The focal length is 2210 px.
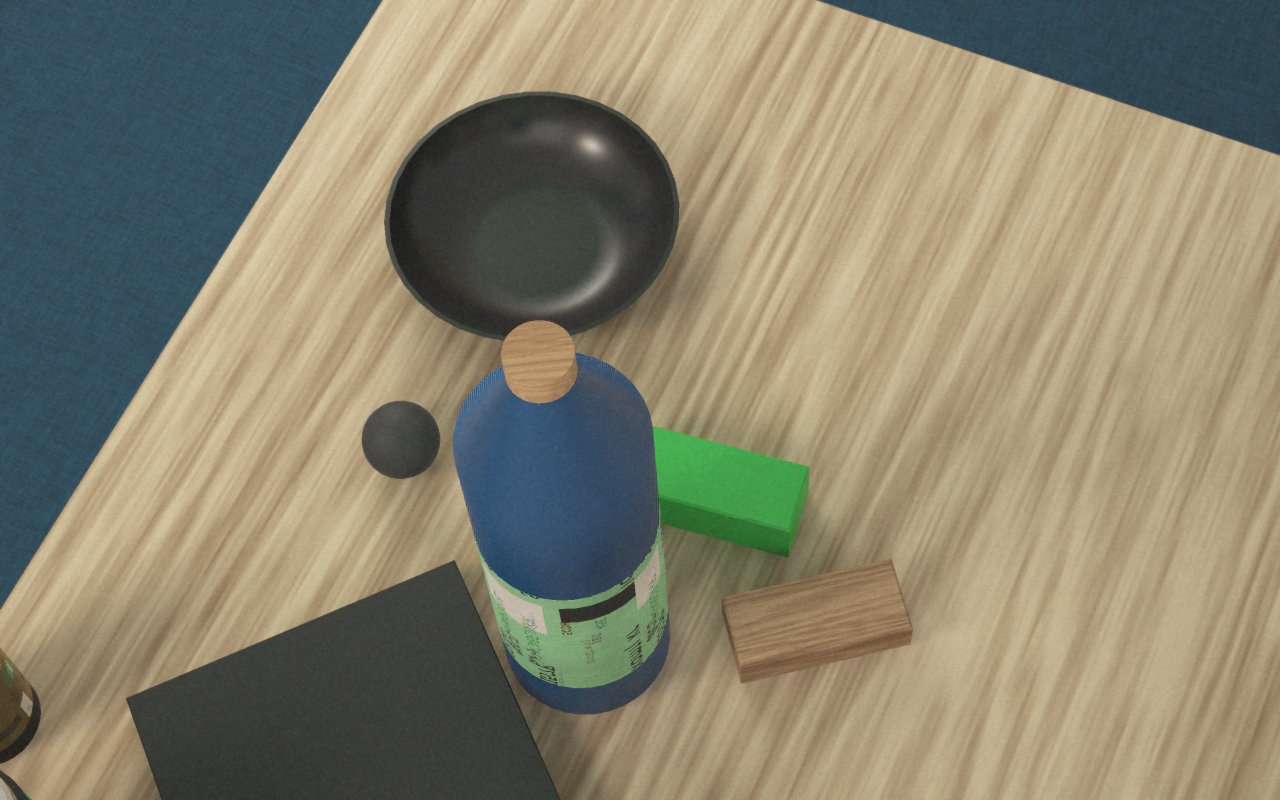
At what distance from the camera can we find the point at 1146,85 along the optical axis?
213.5 cm

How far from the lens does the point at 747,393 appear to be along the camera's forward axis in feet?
4.052

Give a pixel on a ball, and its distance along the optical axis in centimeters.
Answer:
(400, 439), 118.5 centimeters

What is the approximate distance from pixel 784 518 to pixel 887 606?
70 mm

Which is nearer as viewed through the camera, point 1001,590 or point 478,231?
point 1001,590

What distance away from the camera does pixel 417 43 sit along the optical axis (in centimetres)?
135.7

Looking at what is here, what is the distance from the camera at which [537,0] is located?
136.9 centimetres

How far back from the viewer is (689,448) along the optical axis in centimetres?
118.1

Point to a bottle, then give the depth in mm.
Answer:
(567, 521), 944 mm

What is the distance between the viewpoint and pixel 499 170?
1.302 meters

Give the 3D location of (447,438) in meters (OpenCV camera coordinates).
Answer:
(-0.107, 0.021, 1.230)

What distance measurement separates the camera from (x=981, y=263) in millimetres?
1267

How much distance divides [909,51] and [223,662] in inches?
21.57

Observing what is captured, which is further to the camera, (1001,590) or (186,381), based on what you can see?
(186,381)

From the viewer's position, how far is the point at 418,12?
1.368m

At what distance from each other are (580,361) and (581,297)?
1.091ft

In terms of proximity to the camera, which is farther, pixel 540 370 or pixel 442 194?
pixel 442 194

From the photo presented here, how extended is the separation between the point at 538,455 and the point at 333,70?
4.379 feet

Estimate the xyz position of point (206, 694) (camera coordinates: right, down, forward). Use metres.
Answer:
(-0.224, 0.152, 1.143)
